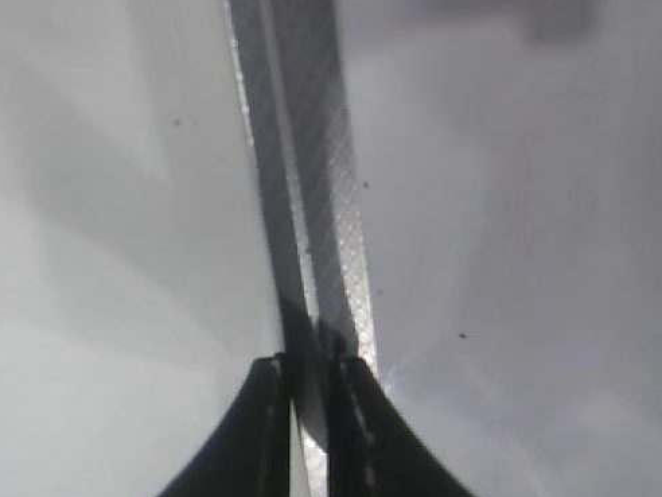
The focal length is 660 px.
<question>is the camera less than 60 mm away from pixel x=448, y=230
True or false?</question>
<answer>False</answer>
<question>is the camera less than 200 mm away from pixel x=218, y=90
True or false?</question>
<answer>True</answer>
<question>is the camera less than 200 mm away from pixel x=409, y=220
True or false?</question>
<answer>True</answer>
